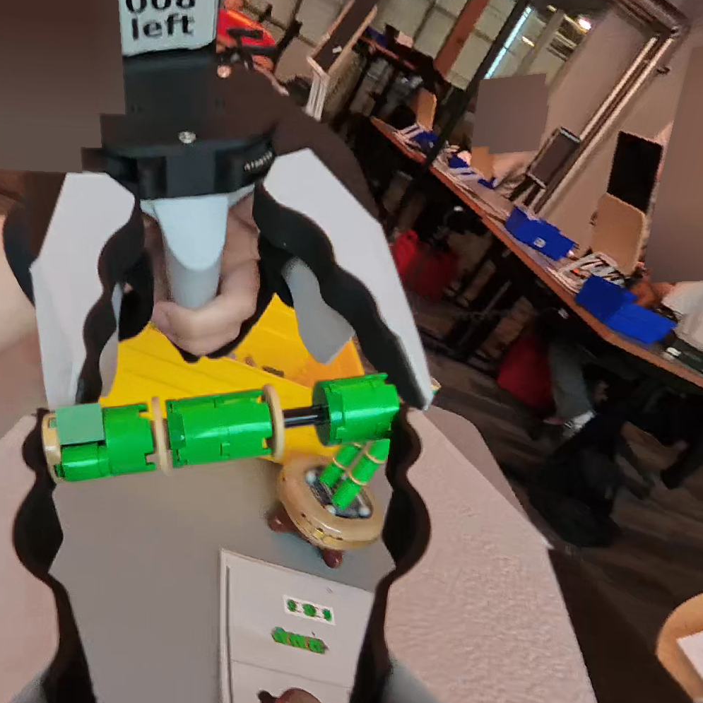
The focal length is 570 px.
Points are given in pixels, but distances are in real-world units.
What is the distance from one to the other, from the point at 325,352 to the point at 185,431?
0.352 ft

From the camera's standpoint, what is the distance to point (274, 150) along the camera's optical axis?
0.702ft

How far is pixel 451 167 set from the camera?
399.3cm

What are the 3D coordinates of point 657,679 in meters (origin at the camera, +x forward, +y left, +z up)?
(0.072, -0.036, -0.040)

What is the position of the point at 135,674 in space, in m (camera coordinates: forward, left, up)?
(0.309, 0.134, -0.201)

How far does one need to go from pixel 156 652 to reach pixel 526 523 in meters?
0.324

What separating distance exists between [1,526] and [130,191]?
0.493 feet

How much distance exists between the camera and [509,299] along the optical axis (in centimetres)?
337.2

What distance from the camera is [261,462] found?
565 millimetres

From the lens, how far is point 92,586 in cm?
34.3

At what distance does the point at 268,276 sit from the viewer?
0.236m

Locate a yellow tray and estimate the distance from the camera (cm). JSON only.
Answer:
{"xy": [160, 370], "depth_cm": 48.8}

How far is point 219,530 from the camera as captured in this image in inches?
17.84

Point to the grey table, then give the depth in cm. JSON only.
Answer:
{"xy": [138, 619], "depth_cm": 34.1}

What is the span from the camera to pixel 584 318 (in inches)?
91.30
